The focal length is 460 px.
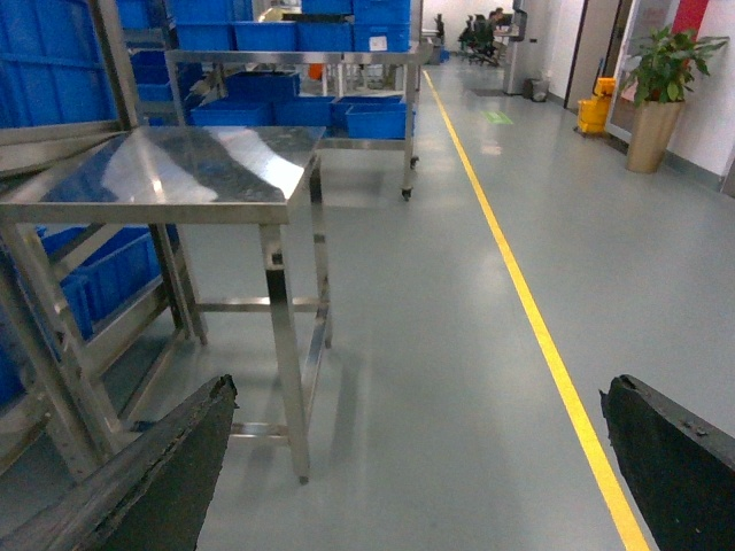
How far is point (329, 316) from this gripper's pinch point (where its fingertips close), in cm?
154.0

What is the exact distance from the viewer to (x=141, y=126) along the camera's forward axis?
1.311 metres

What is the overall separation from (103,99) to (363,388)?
115.0 centimetres

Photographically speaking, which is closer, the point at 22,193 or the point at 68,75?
the point at 22,193

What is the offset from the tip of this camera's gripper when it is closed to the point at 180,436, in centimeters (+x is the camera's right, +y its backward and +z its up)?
(-4.2, 2.4, -0.3)

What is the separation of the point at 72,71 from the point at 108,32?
137mm

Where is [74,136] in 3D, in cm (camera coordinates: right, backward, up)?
(-74.8, -113.9, 37.1)

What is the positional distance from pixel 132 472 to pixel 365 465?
128.0 cm

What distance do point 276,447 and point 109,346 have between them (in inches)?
21.63

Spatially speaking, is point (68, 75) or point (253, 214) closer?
point (253, 214)

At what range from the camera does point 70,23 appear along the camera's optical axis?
115.2 centimetres

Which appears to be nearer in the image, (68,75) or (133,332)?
(68,75)

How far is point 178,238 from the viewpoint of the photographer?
1475mm

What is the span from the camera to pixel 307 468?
3.876 feet

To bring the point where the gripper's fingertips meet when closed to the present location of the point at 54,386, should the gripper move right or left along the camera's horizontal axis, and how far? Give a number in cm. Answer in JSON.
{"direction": "left", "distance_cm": 71.0}

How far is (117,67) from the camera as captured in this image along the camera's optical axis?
1228mm

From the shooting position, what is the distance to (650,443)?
0.283 feet

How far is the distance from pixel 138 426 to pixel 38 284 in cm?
44.2

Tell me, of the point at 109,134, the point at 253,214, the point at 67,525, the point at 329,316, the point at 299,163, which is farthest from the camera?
the point at 329,316

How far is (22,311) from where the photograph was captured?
2.963 ft

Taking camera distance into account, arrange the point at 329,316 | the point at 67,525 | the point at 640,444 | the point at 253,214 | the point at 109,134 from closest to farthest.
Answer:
the point at 67,525 < the point at 640,444 < the point at 253,214 < the point at 109,134 < the point at 329,316

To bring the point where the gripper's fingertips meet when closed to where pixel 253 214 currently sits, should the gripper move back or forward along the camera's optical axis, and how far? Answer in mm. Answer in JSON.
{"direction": "forward", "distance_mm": 688}

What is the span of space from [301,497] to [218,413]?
1.216 m

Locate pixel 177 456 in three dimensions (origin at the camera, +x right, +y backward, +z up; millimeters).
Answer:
(-32, -75, -28)

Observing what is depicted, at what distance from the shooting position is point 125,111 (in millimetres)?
1281

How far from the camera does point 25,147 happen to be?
3.057ft

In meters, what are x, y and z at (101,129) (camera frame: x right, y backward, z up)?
(-0.738, -1.236, 0.421)
